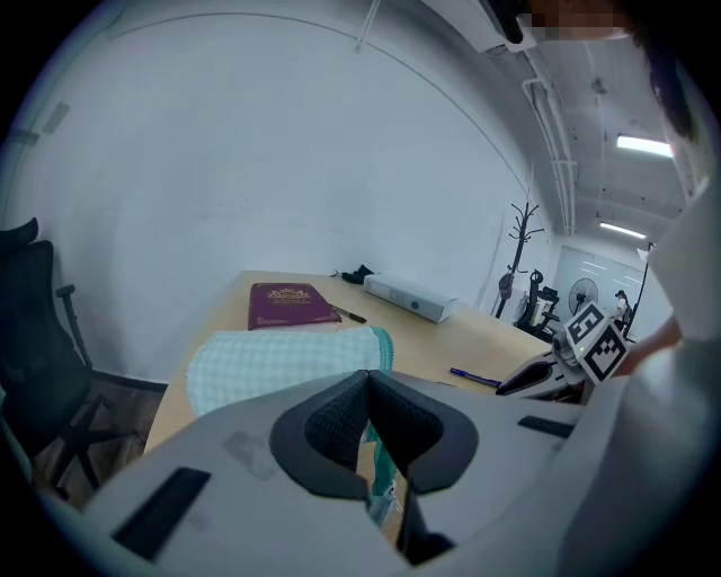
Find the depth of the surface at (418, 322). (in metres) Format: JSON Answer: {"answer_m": 0.466}
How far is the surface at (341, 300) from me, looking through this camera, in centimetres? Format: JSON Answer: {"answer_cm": 52.8}
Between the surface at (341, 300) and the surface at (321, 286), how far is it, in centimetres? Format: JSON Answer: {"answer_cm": 13.3}
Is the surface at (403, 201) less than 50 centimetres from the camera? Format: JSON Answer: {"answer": false}
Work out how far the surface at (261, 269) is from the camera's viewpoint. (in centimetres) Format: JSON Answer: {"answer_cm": 66.0}
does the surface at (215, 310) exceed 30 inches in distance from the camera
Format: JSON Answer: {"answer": false}
